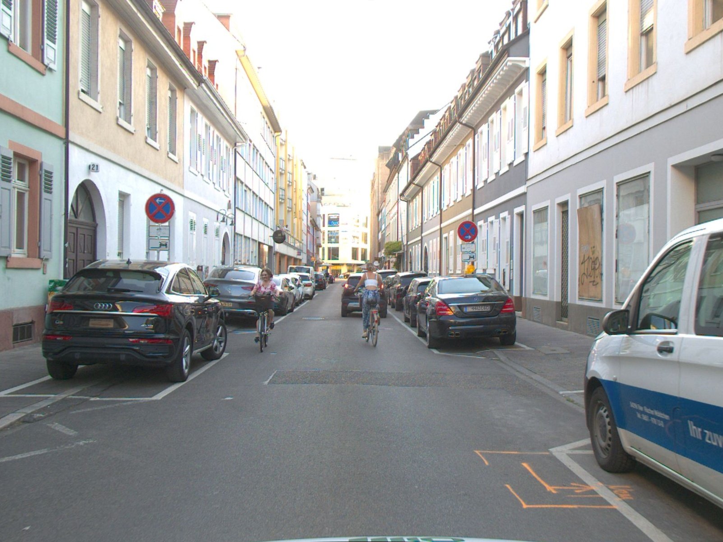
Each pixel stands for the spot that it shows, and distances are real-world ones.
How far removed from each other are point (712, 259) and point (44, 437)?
584 cm

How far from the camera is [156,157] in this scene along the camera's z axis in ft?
73.6

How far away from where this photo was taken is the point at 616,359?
557 cm

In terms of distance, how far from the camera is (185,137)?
26618 mm

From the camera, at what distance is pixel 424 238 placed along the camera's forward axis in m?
53.6

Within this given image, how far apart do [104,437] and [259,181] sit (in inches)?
1660

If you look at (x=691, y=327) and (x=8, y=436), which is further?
(x=8, y=436)

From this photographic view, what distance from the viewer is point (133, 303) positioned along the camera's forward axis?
9.56 meters

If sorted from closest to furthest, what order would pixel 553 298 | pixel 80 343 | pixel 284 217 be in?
1. pixel 80 343
2. pixel 553 298
3. pixel 284 217

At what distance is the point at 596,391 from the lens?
20.4 ft

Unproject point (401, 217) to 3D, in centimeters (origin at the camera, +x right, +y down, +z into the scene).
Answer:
(404, -517, 7450)

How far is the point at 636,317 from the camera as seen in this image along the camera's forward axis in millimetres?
5346

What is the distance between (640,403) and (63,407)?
6221 mm

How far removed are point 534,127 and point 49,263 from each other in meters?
14.5

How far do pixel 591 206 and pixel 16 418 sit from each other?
13.0m

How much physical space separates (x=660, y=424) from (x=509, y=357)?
9.17 m

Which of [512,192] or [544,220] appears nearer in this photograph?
[544,220]

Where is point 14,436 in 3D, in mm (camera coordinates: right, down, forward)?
(-3286, 1490, 6953)

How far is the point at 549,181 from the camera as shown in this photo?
2040 cm

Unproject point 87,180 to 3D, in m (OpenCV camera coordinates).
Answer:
(-6.18, -1.95, 16.55)

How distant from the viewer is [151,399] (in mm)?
8866

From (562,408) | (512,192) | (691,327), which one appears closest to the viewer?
(691,327)

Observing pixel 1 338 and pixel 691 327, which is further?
pixel 1 338
